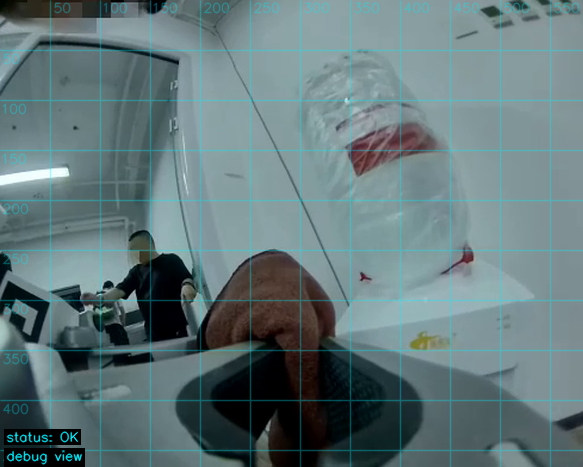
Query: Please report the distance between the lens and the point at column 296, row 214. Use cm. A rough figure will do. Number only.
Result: 65
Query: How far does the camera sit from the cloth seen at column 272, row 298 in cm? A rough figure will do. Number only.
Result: 10
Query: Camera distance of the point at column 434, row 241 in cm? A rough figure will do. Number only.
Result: 21
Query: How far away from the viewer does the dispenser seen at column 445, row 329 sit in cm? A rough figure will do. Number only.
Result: 15
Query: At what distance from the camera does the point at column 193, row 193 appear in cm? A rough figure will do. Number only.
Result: 64
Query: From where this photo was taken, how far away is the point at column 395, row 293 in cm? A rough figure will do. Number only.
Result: 26
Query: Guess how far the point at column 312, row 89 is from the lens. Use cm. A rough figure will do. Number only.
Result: 29
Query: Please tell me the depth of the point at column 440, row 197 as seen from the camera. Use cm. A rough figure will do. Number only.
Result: 20
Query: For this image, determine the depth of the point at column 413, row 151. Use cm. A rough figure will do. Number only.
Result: 21
